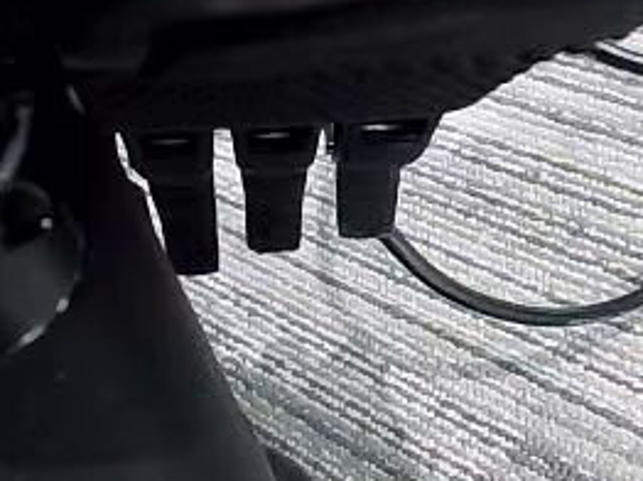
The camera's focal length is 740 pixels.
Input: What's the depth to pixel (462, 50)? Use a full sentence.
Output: Pixel (462, 50) sits 65 mm from the camera.
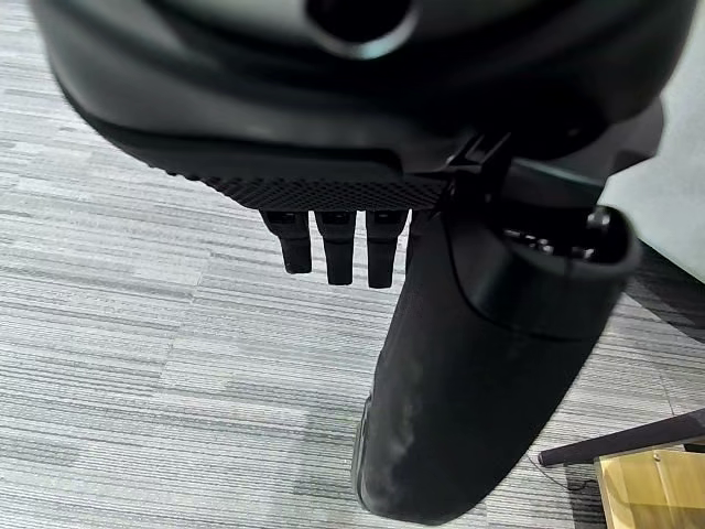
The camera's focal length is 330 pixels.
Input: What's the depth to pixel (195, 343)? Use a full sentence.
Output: Pixel (195, 343) sits 550 mm from the camera.
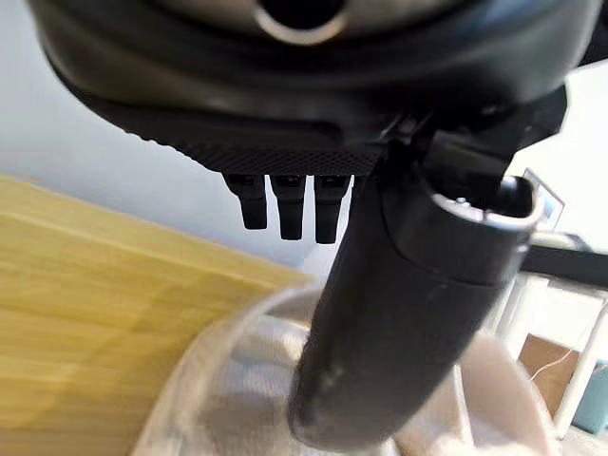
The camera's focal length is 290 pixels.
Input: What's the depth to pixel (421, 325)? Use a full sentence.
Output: Pixel (421, 325) sits 66 mm from the camera.
